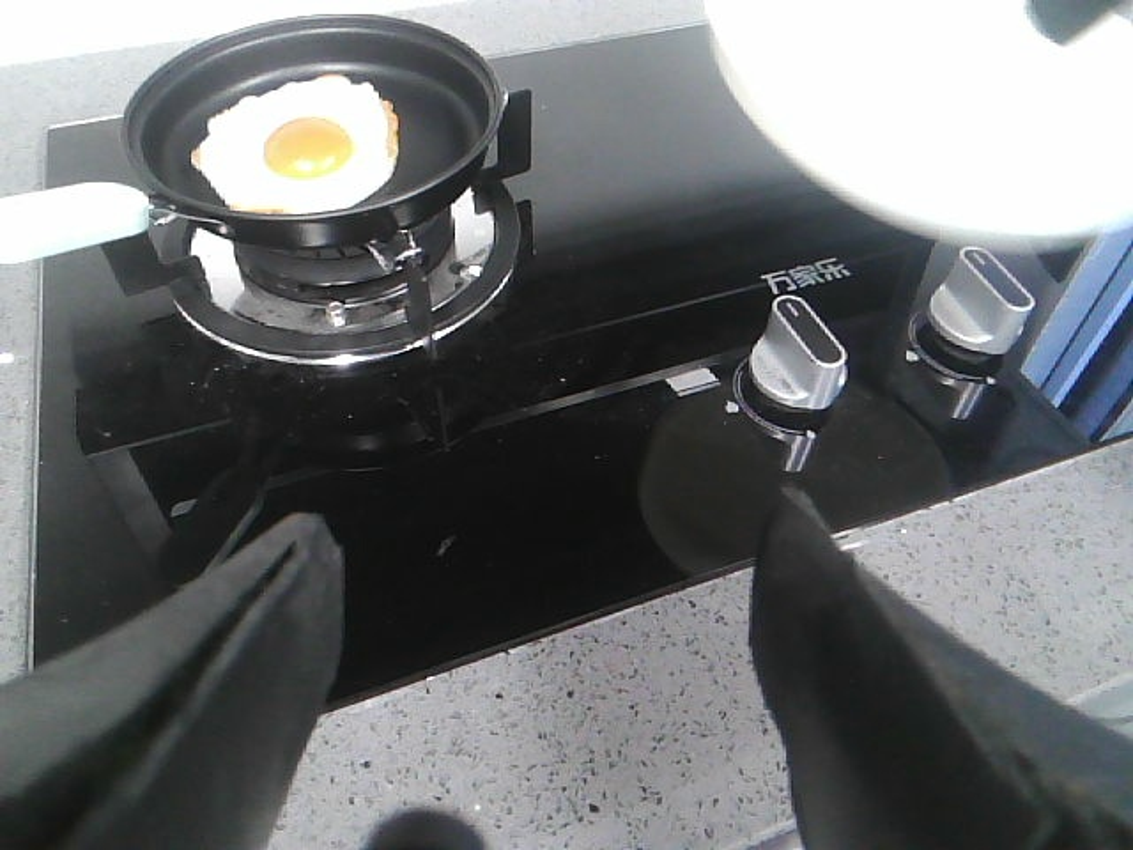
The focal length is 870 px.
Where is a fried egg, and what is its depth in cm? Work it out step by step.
Position in the image: (308, 146)
Edge pixels: (201, 169), (397, 128)
Size in the image = √((397 - 201)² + (169 - 128)²) = 200 px
Real size ≈ 8.7 cm
Depth = focal length · real size / size in the image = 870 · 8.7 / 200 = 37.8 cm
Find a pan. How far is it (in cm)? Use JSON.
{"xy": [450, 101], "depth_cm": 42.3}
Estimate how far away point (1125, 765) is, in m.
0.065
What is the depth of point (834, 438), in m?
0.370
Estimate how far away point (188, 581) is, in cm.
32.2
